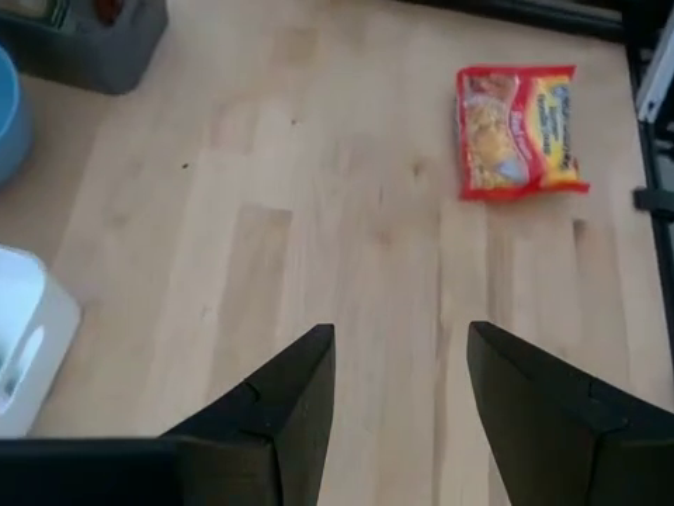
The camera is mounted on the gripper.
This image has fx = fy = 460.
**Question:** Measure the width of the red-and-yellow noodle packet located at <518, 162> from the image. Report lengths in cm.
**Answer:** Approximately 10 cm.

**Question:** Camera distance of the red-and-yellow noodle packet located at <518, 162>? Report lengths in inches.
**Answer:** Depth: 17 in.

